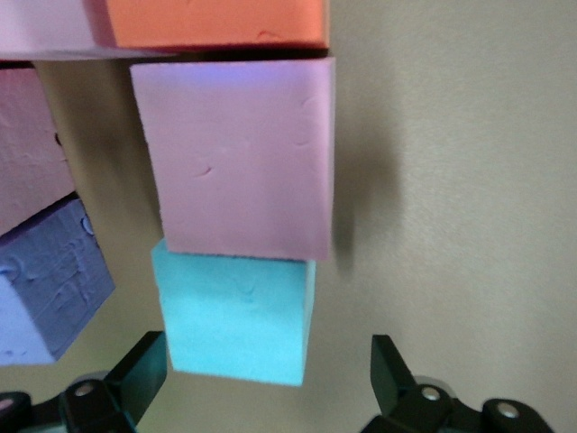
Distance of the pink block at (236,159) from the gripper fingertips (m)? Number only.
0.099
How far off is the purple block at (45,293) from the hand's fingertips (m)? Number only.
0.109
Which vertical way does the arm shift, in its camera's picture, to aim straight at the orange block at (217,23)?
up
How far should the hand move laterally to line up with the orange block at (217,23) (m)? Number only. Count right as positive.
-0.009
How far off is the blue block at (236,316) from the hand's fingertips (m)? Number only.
0.039
